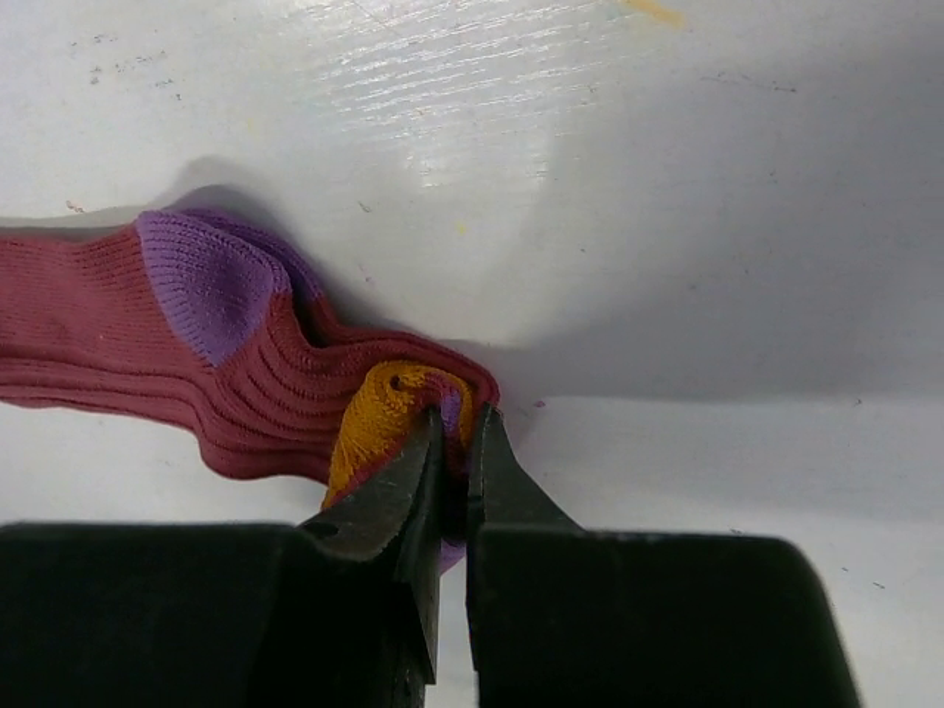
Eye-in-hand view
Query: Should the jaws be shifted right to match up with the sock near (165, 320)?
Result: nope
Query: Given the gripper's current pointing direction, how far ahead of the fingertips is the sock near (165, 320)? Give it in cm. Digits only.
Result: 3
